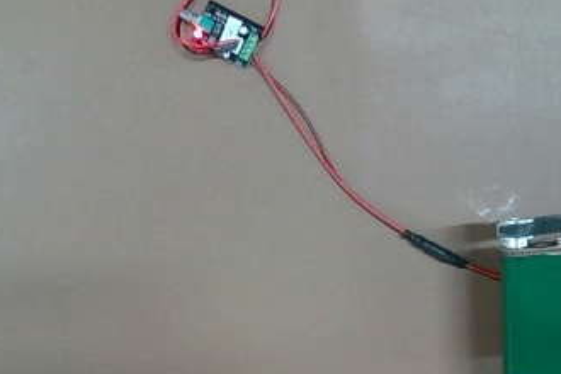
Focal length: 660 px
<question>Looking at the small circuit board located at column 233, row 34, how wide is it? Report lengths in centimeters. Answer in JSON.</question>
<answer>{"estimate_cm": 3.4}</answer>
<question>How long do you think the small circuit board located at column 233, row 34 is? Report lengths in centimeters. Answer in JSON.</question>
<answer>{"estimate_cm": 5.3}</answer>
